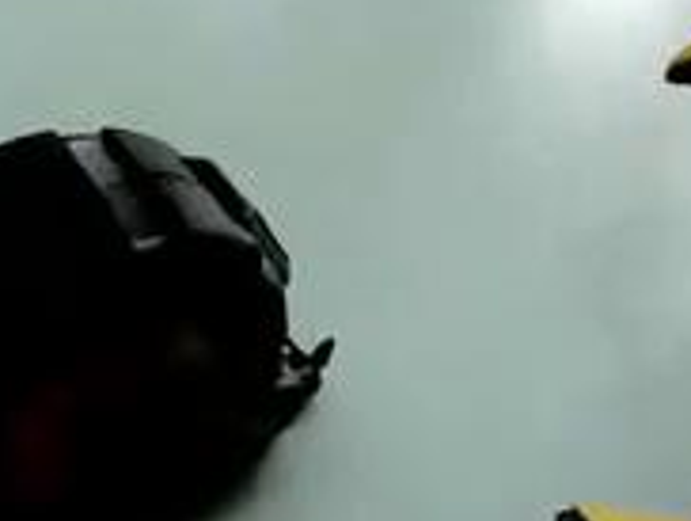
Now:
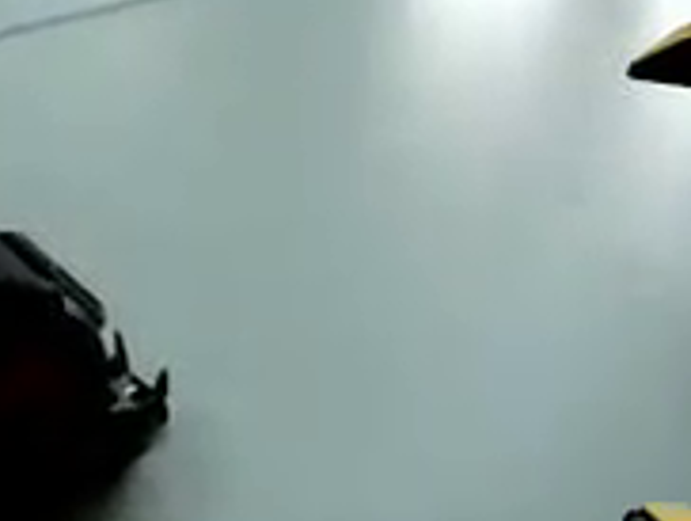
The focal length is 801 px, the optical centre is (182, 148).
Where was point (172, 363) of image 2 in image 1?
[332, 326]
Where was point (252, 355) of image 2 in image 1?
[407, 325]
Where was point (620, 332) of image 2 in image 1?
out of view
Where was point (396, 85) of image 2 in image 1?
[564, 45]
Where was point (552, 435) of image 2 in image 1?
out of view
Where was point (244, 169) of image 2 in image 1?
[408, 108]
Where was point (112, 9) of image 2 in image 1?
out of view
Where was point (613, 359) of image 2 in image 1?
out of view
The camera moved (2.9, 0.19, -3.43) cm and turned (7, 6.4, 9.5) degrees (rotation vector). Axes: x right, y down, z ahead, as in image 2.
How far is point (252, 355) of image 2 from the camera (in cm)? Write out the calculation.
In image 1: (407, 325)
Lens distortion: too large to triangulate
Estimated depth ≈ 26.6 cm
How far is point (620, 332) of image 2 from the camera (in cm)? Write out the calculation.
In image 1: out of view, so can't triangulate
Estimated depth ≈ 26.9 cm
